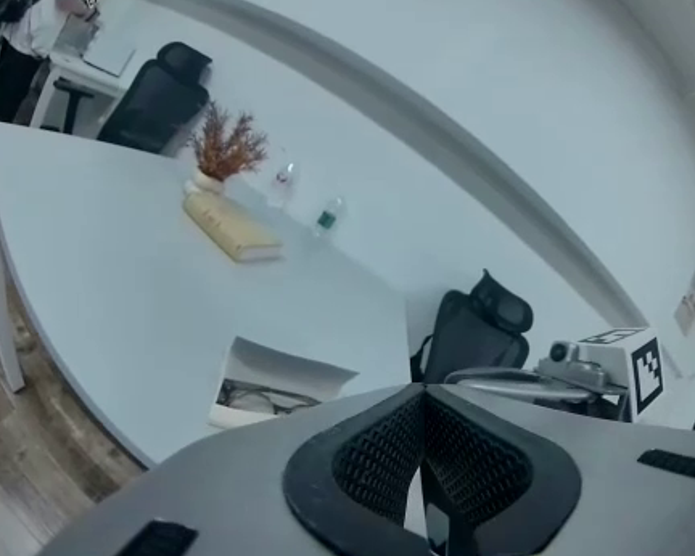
- depth from camera for the tan book @ 234,228
Measure in centimetres. Digits only.
= 53.3
- Distance from camera to point 226,177: does it exceed 80 cm? (yes/no)
= no
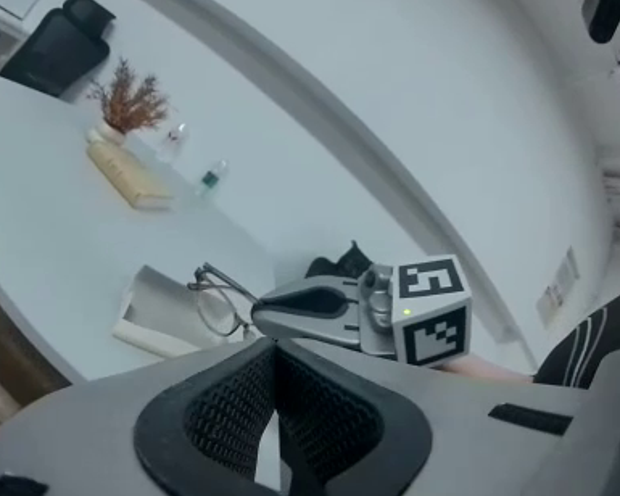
- depth from camera for point 202,28
Measure in centimetres. Digits only.
= 84.4
- Distance from camera to the case @ 150,313: does it exceed 54 cm? (yes/no)
= no
